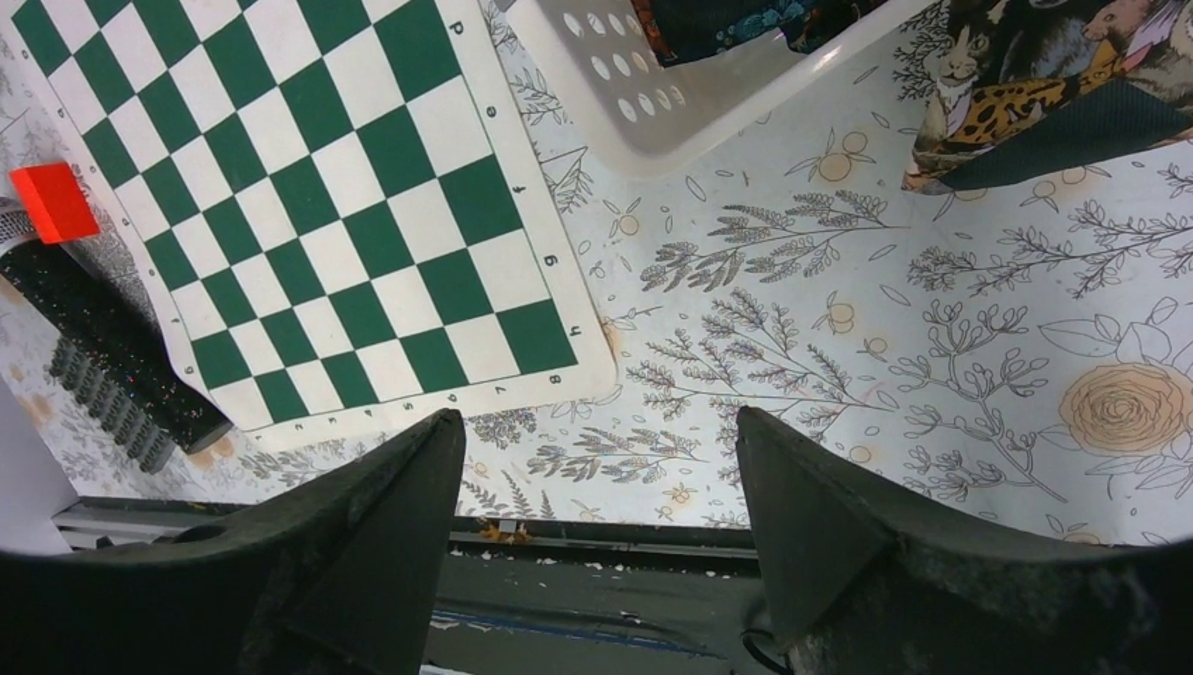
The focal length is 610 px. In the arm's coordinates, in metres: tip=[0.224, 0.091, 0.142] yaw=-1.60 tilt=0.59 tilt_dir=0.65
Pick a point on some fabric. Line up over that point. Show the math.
Fabric: pixel (1079, 63)
Going straight down, the gripper lands at: (726, 263)
Offset right in the picture ~ 0.093 m
Offset up in the picture ~ 0.079 m
Picture right, in the arm's axes = (cos(yaw), sin(yaw)) = (cos(-1.60), sin(-1.60)) = (-0.029, -1.000)
Picture up, in the arm's axes = (-sin(yaw), cos(yaw)) = (1.000, -0.029)
Move = offset right * picture right + offset up * picture up = 0.093 * (-0.029, -1.000) + 0.079 * (1.000, -0.029) = (0.076, -0.095) m
Goal = tip + move = (0.224, 0.091) + (0.076, -0.095) = (0.300, -0.004) m
Length of the move = sqrt(0.076**2 + (-0.095)**2) = 0.122 m
Lined up before the move (within 0.02 m)? 0.122 >= 0.02, so no
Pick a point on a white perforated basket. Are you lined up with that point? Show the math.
White perforated basket: pixel (652, 113)
Going straight down, the gripper lands at: (726, 263)
Offset right in the picture ~ -0.016 m
Offset up in the picture ~ 0.065 m
Picture right, in the arm's axes = (cos(yaw), sin(yaw)) = (cos(-1.60), sin(-1.60)) = (-0.029, -1.000)
Picture up, in the arm's axes = (-sin(yaw), cos(yaw)) = (1.000, -0.029)
Move = offset right * picture right + offset up * picture up = -0.016 * (-0.029, -1.000) + 0.065 * (1.000, -0.029) = (0.065, 0.014) m
Goal = tip + move = (0.224, 0.091) + (0.065, 0.014) = (0.289, 0.105) m
Length of the move = sqrt(0.065**2 + 0.014**2) = 0.066 m
Lined up (within 0.02 m)? 0.066 >= 0.02, so no
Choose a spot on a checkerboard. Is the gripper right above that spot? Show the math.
Checkerboard: pixel (296, 130)
Going straight down, the gripper lands at: (726, 263)
Offset right in the picture ~ -0.237 m
Offset up in the picture ~ 0.051 m
Picture right, in the arm's axes = (cos(yaw), sin(yaw)) = (cos(-1.60), sin(-1.60)) = (-0.029, -1.000)
Picture up, in the arm's axes = (-sin(yaw), cos(yaw)) = (1.000, -0.029)
Move = offset right * picture right + offset up * picture up = -0.237 * (-0.029, -1.000) + 0.051 * (1.000, -0.029) = (0.058, 0.236) m
Goal = tip + move = (0.224, 0.091) + (0.058, 0.236) = (0.282, 0.327) m
Length of the move = sqrt(0.058**2 + 0.236**2) = 0.243 m
Lined up (within 0.02 m)? 0.243 >= 0.02, so no
